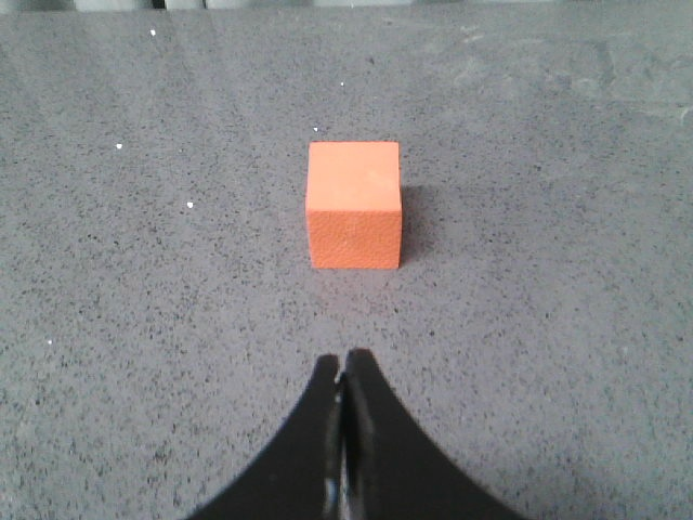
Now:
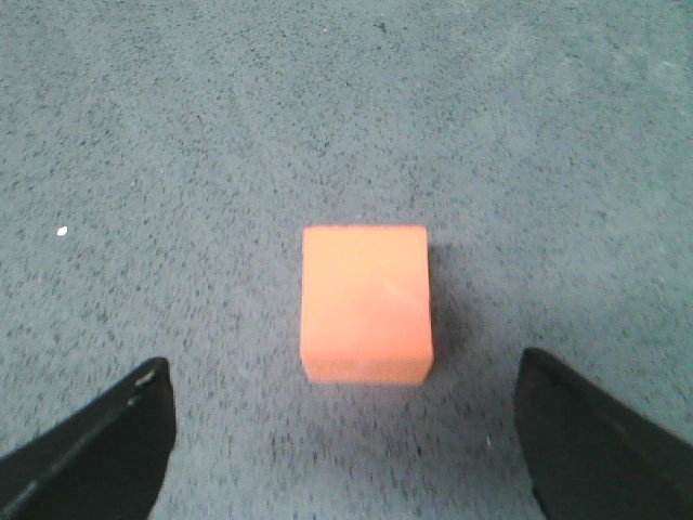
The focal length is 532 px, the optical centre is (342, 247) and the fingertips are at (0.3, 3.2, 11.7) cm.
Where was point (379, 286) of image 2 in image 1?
[363, 172]
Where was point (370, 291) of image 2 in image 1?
[357, 175]
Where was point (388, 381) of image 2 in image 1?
[372, 266]
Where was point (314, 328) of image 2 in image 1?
[315, 194]
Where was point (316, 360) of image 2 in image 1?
[316, 212]
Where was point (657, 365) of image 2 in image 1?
[581, 257]
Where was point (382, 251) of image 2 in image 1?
[366, 154]
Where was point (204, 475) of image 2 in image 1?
[227, 325]
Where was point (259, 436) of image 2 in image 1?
[271, 301]
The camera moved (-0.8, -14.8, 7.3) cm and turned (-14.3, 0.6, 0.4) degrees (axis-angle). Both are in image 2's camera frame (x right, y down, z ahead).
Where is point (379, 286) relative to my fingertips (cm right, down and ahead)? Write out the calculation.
In image 1: (363, 172)
Lens distortion: small
Corrected for the turn = (363, 172) rotated by (14.3, -0.6, -0.4) degrees = (358, 28)
Shift in y = 28 - 286 = -258 px
Pixels from centre = 28 - 247 = -219 px
Depth = (focal length · move down - pixels from centre · move ahead) / shift = (532 · (-14.8) - (-219) · 7.3) / (-258) = (-7873.6 - (-1598.7)) / (-258) = -6274.9 / (-258) = 24.3 cm
Right of the camera = (x - centre x) · depth / focal length = (379 - 342) · 24.3 / 532 = 1.7 cm
Down from the camera = (y - centre y) · depth / focal length = (286 - 247) · 24.3 / 532 = 1.8 cm
Offset = (right, down, depth) - fingertips = (1.7, 1.8, 24.3) - (0.3, 3.2, 11.7) = (1.4, -1.4, 12.6) cm
Between the fingers? no
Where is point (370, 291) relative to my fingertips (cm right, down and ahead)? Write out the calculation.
In image 1: (357, 175)
Lens distortion: small
Corrected for the turn = (357, 175) rotated by (14.3, -0.6, -0.4) degrees = (351, 32)
Shift in y = 32 - 291 = -259 px
Pixels from centre = 32 - 247 = -215 px
Depth = (focal length · move down - pixels from centre · move ahead) / shift = (532 · (-14.8) - (-215) · 7.3) / (-259) = (-7873.6 - (-1569.5)) / (-259) = -6304.1 / (-259) = 24.3 cm
Right of the camera = (x - centre x) · depth / focal length = (370 - 342) · 24.3 / 532 = 1.3 cm
Down from the camera = (y - centre y) · depth / focal length = (291 - 247) · 24.3 / 532 = 2.0 cm
Offset = (right, down, depth) - fingertips = (1.3, 2.0, 24.3) - (0.3, 3.2, 11.7) = (1.0, -1.2, 12.6) cm
Between the fingers? no
